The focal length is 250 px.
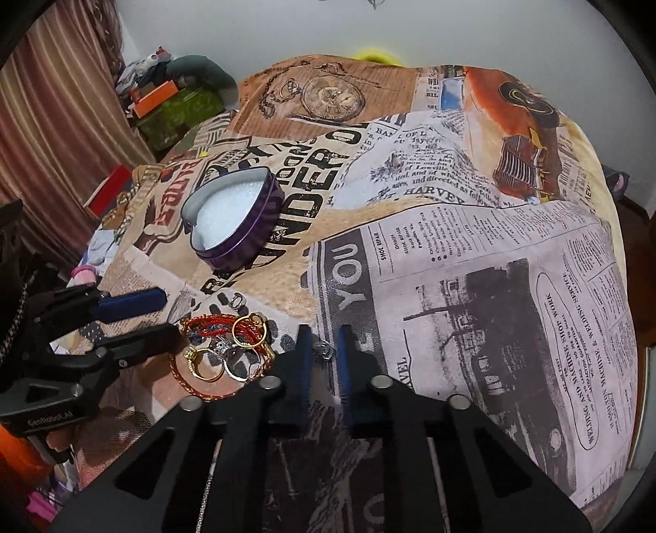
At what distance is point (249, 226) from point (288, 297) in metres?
0.087

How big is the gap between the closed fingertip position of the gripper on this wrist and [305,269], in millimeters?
42

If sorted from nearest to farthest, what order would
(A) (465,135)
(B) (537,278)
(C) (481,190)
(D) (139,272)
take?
(B) (537,278) → (C) (481,190) → (D) (139,272) → (A) (465,135)

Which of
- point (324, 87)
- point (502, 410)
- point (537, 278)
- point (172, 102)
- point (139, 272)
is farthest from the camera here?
point (172, 102)

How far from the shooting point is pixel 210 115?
1.321 m

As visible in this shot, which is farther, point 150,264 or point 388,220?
point 150,264

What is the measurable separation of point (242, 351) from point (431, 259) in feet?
0.385

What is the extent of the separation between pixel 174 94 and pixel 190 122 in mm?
225

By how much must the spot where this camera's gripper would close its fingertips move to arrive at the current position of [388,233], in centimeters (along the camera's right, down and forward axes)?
(4.1, -5.9, 1.9)

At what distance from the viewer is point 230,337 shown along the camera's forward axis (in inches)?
5.15

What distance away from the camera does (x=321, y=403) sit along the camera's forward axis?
10.5 centimetres

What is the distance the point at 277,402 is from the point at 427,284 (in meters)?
0.102

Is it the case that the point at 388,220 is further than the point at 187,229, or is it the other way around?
the point at 187,229

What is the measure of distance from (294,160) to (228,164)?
0.105 metres

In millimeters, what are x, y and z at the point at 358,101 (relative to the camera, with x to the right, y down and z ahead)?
(78, -341, 424)

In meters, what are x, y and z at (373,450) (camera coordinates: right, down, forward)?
(0.023, 0.076, 0.086)

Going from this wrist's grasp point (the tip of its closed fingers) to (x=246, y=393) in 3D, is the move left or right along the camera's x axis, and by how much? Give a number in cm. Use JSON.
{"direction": "left", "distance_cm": 2.5}

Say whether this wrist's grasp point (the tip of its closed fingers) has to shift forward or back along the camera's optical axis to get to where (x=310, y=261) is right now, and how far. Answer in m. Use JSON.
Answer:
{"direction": "forward", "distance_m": 0.022}

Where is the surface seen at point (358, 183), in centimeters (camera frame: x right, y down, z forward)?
(3.5, -7.9, 21.7)

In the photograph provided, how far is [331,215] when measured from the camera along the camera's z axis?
0.207 m

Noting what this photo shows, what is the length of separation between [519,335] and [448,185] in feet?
0.389

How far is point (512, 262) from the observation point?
130mm

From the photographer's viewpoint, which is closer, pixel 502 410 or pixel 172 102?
pixel 502 410

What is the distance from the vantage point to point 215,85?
1197 mm

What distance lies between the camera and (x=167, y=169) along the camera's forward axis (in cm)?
32.8

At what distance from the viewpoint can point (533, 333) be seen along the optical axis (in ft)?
0.368

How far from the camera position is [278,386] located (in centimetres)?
7.6
